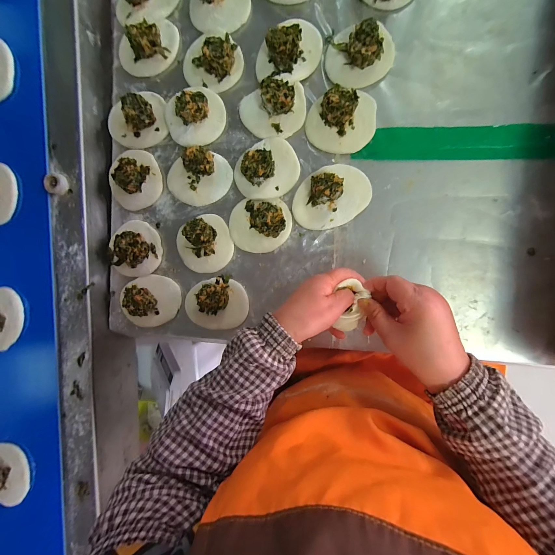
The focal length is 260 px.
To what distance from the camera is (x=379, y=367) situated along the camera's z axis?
415 millimetres

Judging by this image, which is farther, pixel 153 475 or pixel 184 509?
pixel 153 475

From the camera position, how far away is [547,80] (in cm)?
32.6

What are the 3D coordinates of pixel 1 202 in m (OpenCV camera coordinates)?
(-0.433, -0.118, 0.409)

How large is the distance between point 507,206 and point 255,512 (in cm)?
43.5

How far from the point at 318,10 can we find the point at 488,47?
231mm

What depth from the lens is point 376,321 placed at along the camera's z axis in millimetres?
278

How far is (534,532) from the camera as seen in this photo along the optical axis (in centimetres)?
21.3

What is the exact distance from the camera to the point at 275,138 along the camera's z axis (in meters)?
0.377

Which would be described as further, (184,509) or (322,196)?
(322,196)

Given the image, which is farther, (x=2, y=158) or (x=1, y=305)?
(x=2, y=158)

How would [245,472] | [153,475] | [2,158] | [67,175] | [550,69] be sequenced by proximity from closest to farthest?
[245,472] < [153,475] < [550,69] < [67,175] < [2,158]

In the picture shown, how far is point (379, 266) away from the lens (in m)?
0.366

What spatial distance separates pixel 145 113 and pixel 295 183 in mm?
253

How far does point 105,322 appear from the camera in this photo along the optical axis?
16.87 inches

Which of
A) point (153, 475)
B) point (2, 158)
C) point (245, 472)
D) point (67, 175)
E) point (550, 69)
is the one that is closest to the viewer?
point (245, 472)

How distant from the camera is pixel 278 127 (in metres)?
0.371

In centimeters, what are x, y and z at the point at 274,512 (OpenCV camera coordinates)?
(-0.2, 15.6, 17.3)

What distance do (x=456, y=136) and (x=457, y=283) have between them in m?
0.196

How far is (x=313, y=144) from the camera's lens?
37.3cm

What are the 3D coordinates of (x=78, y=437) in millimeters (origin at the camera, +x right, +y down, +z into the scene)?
(-313, 251, 411)

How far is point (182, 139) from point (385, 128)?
0.984 ft

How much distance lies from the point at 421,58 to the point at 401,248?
257 millimetres
